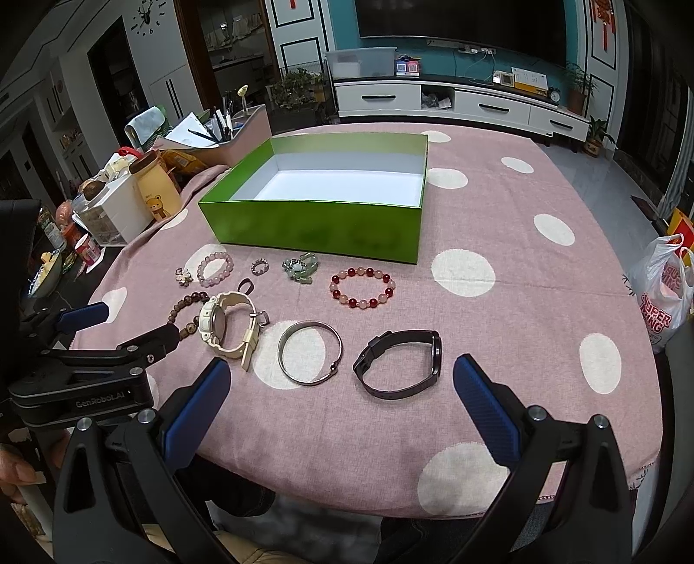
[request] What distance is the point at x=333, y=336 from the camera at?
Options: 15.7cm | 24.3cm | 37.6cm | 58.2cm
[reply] 24.3cm
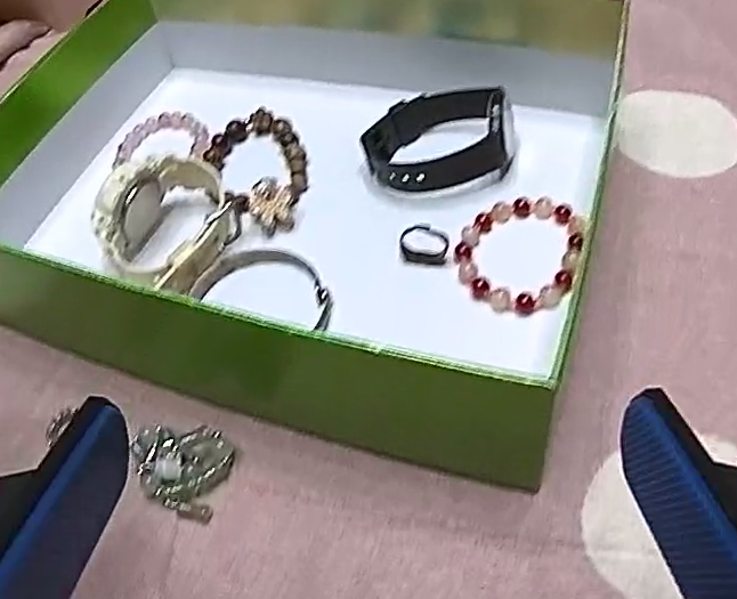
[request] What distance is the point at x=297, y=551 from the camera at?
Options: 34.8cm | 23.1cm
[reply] 23.1cm
